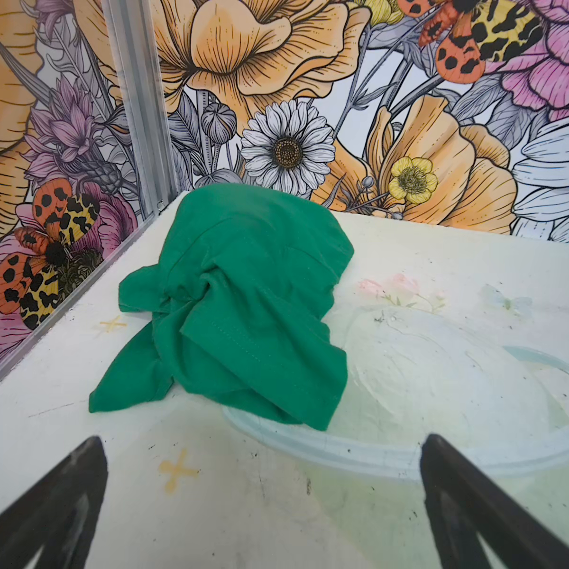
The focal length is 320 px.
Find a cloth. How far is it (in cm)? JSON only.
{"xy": [234, 305], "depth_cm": 20.5}
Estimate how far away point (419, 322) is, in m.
0.29
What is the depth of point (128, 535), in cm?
17.0
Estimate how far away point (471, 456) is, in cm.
20.4
